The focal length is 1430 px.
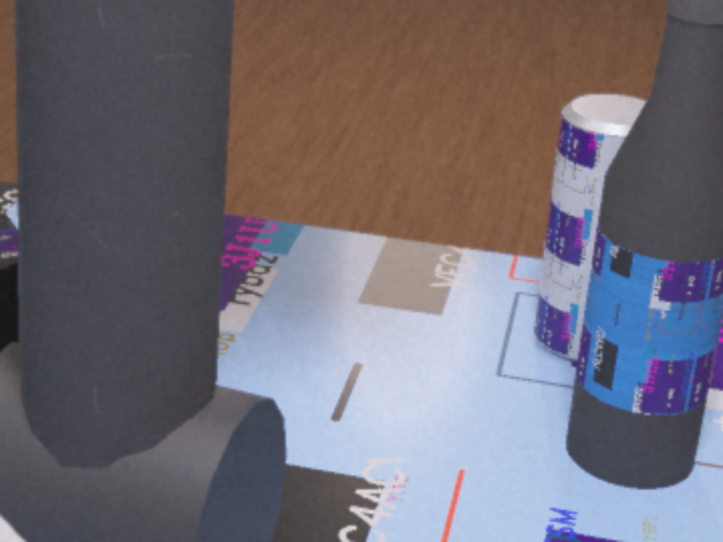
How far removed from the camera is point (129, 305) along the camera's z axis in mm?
400

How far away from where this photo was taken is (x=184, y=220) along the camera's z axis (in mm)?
398

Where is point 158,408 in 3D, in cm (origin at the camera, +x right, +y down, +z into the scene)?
(-6.0, 4.0, 41.7)

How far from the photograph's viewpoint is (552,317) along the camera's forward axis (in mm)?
752

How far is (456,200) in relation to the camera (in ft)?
8.458

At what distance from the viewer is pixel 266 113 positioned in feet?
9.574

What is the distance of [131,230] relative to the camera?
39.1 centimetres

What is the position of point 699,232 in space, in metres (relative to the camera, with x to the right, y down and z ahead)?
(0.141, -0.016, 0.601)

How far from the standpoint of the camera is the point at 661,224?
601 mm

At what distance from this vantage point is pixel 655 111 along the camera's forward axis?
60.0 centimetres

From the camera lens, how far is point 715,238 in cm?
60.6

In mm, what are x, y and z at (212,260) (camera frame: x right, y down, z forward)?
(-44, -3, 415)
